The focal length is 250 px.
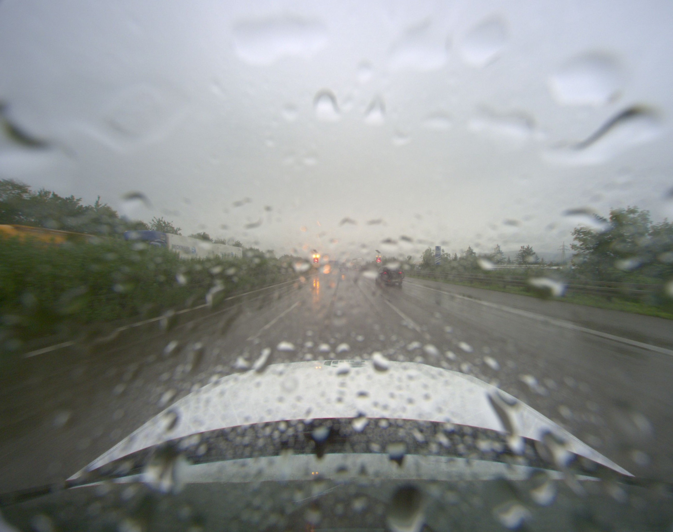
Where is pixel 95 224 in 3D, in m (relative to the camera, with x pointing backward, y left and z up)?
(-28.58, 27.87, 4.43)

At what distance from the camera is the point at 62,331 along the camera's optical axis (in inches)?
233

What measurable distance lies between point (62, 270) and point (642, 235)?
27.6 m

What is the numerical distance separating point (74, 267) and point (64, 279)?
341mm

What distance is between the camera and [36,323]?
5454mm

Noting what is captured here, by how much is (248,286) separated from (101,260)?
9.84m

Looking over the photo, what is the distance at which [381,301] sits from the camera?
18.7 meters

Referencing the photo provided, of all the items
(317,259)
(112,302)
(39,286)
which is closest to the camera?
(39,286)

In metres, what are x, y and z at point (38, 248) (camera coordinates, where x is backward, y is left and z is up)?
(-5.71, 6.88, 0.35)

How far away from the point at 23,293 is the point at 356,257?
6005 centimetres

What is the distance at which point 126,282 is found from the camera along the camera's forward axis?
7674 mm

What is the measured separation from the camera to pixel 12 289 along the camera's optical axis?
5.04 metres

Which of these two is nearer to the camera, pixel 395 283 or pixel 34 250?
pixel 34 250

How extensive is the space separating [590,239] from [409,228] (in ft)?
54.3

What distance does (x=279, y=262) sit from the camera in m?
29.9

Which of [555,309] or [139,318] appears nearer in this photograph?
[139,318]

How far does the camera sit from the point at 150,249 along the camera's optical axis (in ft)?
38.4

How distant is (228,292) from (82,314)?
7763 millimetres

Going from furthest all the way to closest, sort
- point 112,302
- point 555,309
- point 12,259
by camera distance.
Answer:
point 555,309
point 112,302
point 12,259

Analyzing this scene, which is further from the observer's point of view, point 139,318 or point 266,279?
point 266,279

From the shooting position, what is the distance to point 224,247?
32763mm

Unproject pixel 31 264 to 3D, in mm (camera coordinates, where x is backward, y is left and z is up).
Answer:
(-5393, 6632, 10)

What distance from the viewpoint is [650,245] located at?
15.7 m
